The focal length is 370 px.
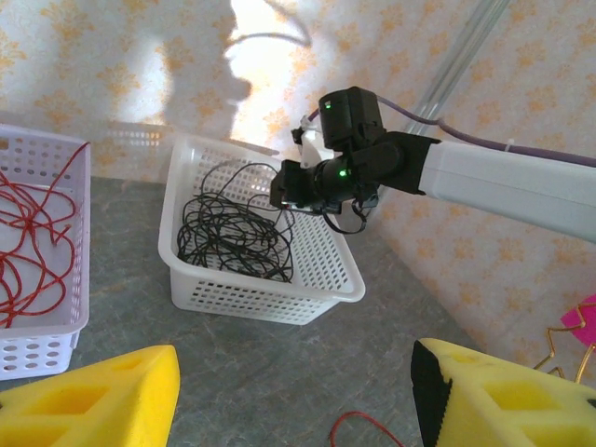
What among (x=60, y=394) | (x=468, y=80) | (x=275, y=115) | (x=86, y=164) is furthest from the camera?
(x=468, y=80)

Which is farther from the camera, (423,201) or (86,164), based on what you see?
(423,201)

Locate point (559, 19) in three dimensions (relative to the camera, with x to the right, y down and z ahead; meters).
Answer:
(0.476, -0.367, 0.651)

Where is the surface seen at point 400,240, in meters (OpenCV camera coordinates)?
(0.266, 0.040, 0.907)

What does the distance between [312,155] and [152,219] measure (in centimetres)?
27.4

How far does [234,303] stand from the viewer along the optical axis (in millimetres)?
450

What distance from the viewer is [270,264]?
1.943ft

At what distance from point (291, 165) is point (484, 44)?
557 millimetres

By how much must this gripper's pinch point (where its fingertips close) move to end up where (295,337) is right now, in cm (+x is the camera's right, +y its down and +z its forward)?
(0.2, 12.2, 41.2)

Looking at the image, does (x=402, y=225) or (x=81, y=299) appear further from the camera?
(x=402, y=225)

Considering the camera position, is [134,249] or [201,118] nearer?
[134,249]

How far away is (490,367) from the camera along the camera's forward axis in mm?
73

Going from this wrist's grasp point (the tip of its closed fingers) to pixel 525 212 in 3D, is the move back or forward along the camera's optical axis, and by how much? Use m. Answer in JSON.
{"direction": "forward", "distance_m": 0.210}

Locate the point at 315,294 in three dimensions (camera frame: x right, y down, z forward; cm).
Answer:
(2.5, 8.2, 42.7)

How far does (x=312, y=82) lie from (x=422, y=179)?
41.8cm

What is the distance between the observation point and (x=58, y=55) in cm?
49.9

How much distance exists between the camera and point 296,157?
2.609 ft

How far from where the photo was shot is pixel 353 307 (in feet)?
2.007

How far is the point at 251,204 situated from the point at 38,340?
0.450m

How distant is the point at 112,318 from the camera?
413mm

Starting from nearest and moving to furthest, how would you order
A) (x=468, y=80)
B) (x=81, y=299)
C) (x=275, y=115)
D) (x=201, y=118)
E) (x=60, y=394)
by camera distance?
(x=60, y=394) < (x=81, y=299) < (x=201, y=118) < (x=275, y=115) < (x=468, y=80)

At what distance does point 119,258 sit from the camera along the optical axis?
486 millimetres

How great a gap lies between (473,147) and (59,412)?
353 millimetres

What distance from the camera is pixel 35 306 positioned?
1.243 feet

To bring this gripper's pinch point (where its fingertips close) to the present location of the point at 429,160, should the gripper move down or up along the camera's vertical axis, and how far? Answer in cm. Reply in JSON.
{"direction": "up", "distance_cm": 9.6}

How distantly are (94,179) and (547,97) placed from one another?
0.806m

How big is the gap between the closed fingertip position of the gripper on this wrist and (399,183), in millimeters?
307
